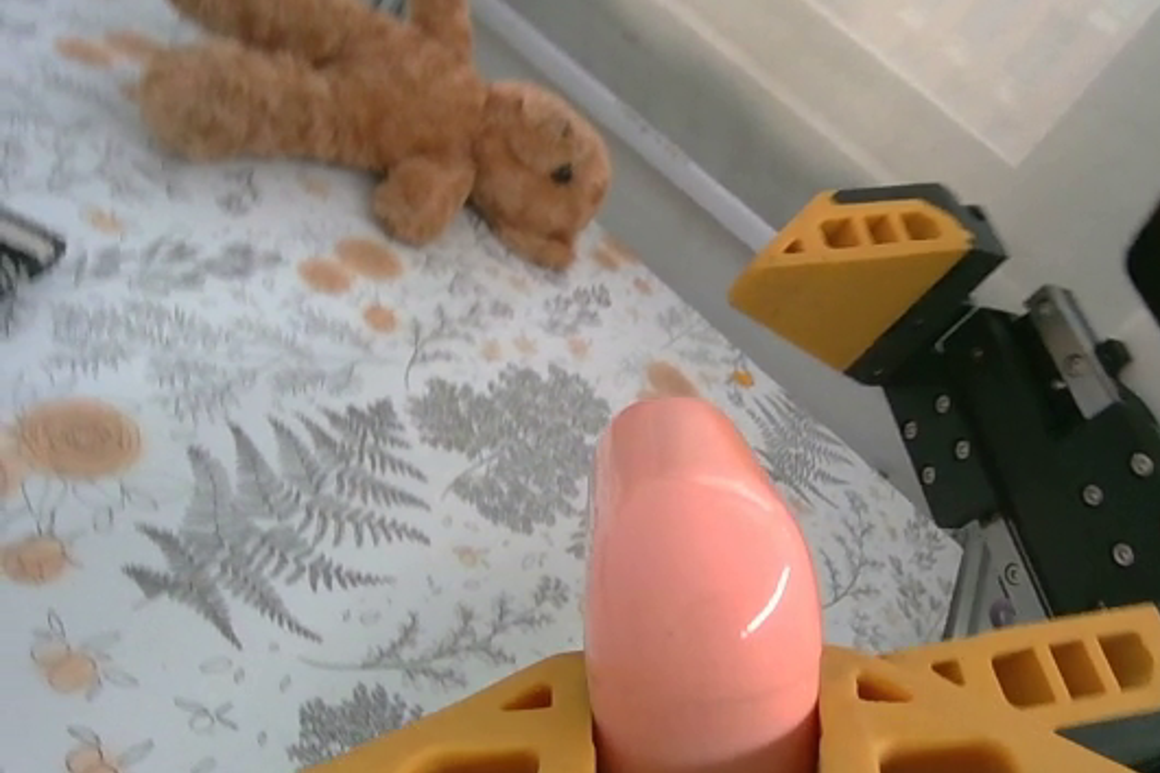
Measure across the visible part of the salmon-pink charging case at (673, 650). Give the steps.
Real span: about 2.1 cm
Endpoints: (586, 650), (820, 650)
Span in pixels = 820 - 586 = 234 px
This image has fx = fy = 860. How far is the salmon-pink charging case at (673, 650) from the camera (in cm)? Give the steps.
Depth = focal length * real span / span in pixels = 860 * 2.1 / 234 = 7.7 cm
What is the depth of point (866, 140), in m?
0.760
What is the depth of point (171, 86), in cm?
44.0
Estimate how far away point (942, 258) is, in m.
0.229
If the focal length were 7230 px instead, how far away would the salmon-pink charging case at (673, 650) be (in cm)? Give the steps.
Depth = focal length * real span / span in pixels = 7230 * 2.1 / 234 = 64.9 cm
